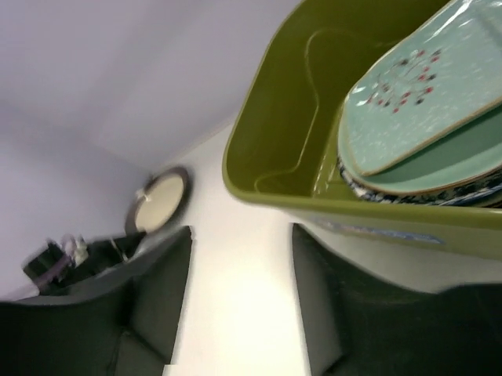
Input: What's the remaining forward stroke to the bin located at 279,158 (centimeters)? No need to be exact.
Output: Roughly 20 cm.
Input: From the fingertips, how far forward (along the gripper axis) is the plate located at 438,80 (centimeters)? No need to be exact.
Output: Roughly 17 cm.
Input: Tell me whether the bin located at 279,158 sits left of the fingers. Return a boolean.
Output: False
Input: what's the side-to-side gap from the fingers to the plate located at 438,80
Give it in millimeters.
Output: 172 mm to the right.
